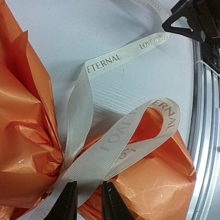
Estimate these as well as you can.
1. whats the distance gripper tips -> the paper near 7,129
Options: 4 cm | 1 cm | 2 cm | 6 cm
6 cm
